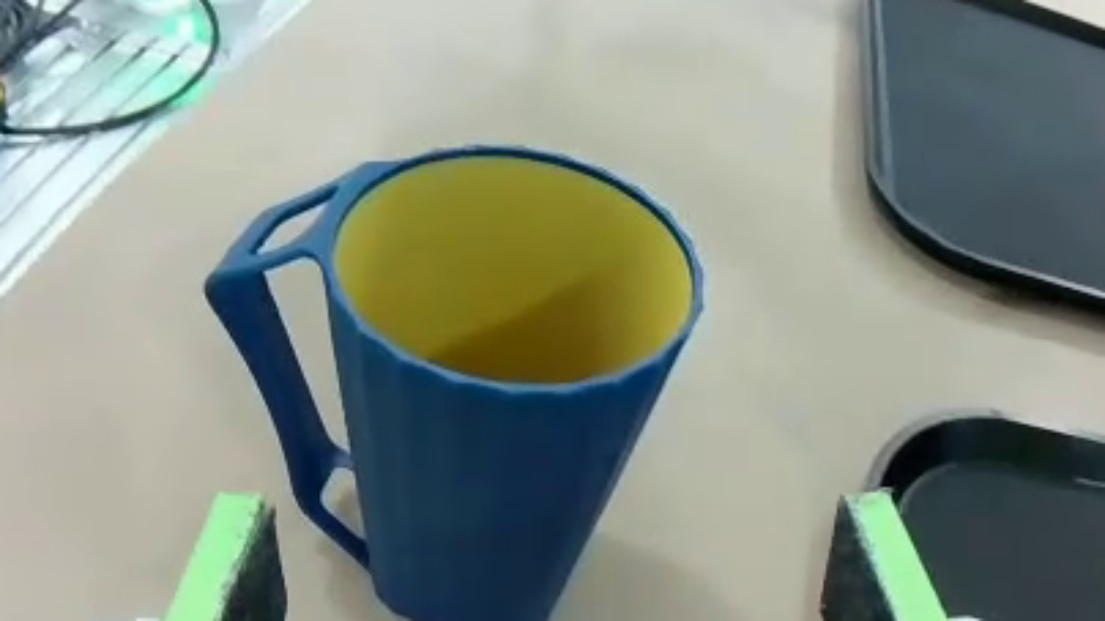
If you had to point to where the tray at (1046, 154) is, would you point left or right of centre? right
Turn this picture through a full turn: is the tray at (1046, 154) then on the left or right of it? right
